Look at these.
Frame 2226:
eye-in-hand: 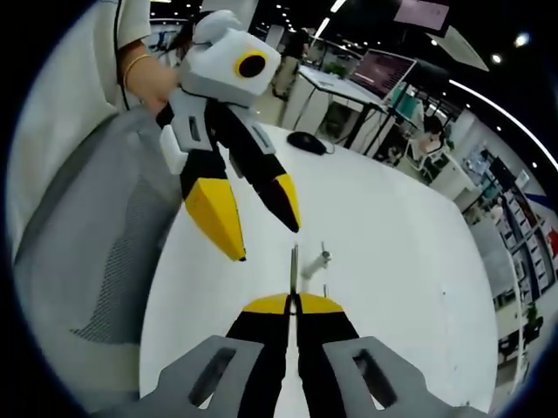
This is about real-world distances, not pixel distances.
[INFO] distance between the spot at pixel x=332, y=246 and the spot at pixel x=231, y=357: 267 millimetres.
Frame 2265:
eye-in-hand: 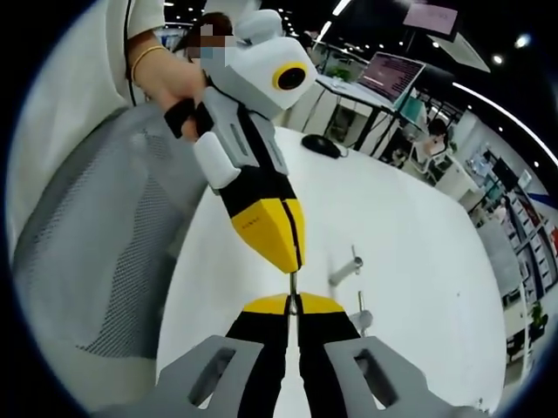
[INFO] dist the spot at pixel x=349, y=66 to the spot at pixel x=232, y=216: 5073 millimetres.
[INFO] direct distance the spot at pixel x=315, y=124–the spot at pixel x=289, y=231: 2017 millimetres.
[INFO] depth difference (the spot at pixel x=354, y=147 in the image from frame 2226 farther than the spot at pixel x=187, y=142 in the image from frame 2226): 1872 millimetres.
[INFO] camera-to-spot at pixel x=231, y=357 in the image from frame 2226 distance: 48 millimetres.
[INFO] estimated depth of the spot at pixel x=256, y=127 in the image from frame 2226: 155 millimetres.
